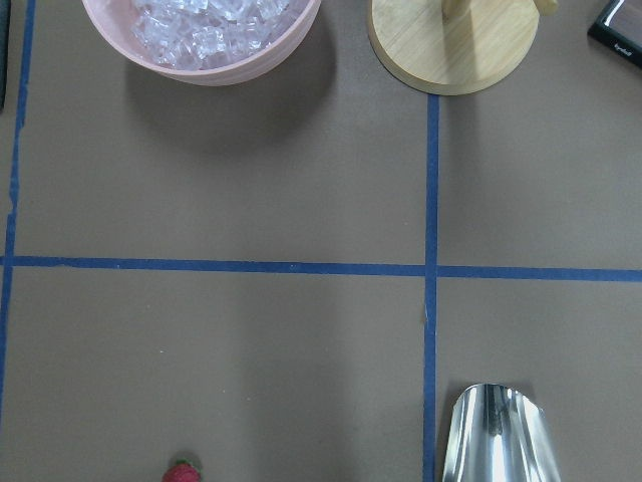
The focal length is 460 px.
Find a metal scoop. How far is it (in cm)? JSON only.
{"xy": [498, 439], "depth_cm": 37.3}
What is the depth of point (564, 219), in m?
0.396
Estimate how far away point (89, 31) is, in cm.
45.6
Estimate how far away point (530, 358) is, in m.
0.391
